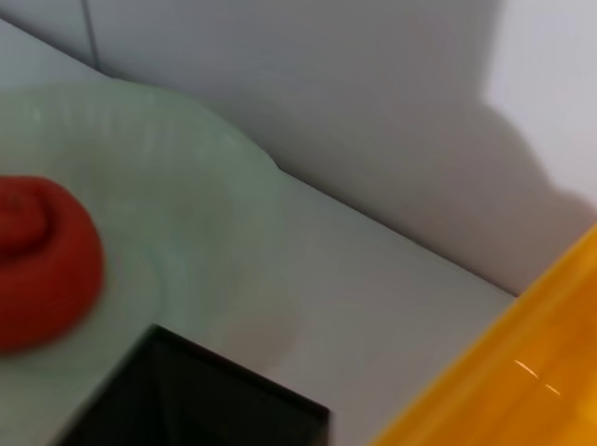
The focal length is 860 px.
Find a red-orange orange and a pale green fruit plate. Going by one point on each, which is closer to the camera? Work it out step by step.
Red-orange orange: pixel (5, 262), depth ~ 40.0 cm
Pale green fruit plate: pixel (179, 175), depth ~ 48.0 cm
Comparison: 40.0 < 48.0
Closer to the camera: red-orange orange
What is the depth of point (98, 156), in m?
0.483
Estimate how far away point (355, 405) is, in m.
0.417
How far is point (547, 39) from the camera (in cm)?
37.6
